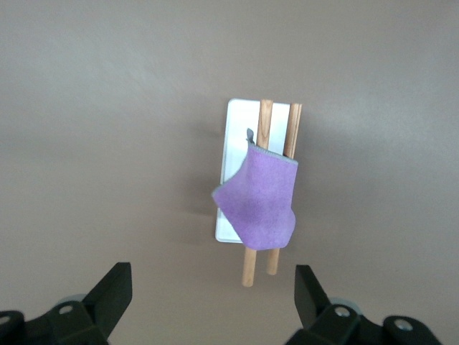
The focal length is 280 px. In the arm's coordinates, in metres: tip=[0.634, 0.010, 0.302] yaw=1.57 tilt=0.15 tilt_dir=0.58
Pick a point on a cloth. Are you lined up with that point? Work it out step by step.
Cloth: at (254, 199)
Going straight down, the gripper lands at: (210, 174)
Offset right in the image ≈ 0.052 m
Offset up in the image ≈ -0.004 m
Image right, in the arm's axes = (cos(yaw), sin(yaw)) = (cos(1.57), sin(1.57)) = (0.001, 1.000)
Image up, in the arm's axes = (-sin(yaw), cos(yaw)) = (-1.000, 0.001)
Move = offset right × image right + offset up × image up = 0.052 × (0.001, 1.000) + (-0.004) × (-1.000, 0.001) = (0.004, 0.052) m
Goal = tip + move = (0.634, 0.010) + (0.004, 0.052) = (0.638, 0.062) m
Length of the move = √(0.004² + 0.052²) = 0.052 m
Lined up (within 0.02 m)? 0.052 ≥ 0.02, so no
